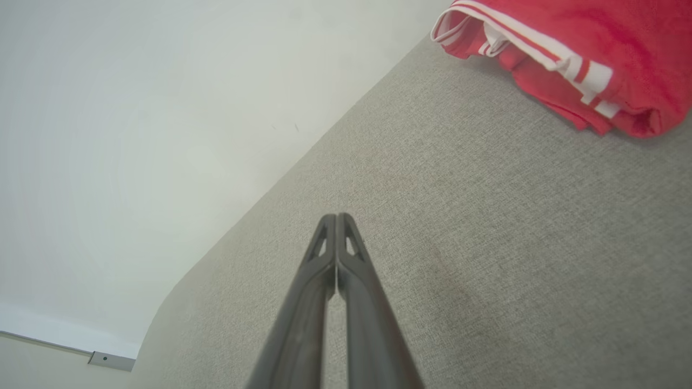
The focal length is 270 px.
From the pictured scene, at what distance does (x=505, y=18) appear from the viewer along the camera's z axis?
166mm

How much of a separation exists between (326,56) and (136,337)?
120.0cm

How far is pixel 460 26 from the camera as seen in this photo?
207 mm

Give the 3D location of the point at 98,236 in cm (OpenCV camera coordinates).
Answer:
(-66.3, 6.0, 68.9)

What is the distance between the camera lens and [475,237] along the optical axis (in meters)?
0.158

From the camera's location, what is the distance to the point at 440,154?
20.9 cm

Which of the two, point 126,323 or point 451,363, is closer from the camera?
point 451,363

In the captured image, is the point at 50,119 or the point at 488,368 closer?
the point at 488,368

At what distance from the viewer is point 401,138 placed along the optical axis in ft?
0.839

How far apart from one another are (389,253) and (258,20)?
19.08 inches

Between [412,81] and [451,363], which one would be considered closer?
[451,363]

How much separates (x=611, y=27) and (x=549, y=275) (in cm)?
13.3

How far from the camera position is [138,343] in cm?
101.5

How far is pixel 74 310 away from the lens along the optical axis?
2.818 ft

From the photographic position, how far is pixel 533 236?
0.450ft

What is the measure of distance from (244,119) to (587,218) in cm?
57.6

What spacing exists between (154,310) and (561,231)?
113.7 centimetres

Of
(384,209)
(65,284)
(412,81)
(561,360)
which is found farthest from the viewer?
(65,284)

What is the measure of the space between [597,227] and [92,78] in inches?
28.59

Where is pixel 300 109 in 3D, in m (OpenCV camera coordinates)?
(-0.096, -0.219, 0.554)

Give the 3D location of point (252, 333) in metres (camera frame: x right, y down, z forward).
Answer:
(-0.093, 0.117, 0.261)

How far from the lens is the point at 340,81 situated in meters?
0.530

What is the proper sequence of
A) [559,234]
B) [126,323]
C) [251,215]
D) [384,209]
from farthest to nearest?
1. [126,323]
2. [251,215]
3. [384,209]
4. [559,234]
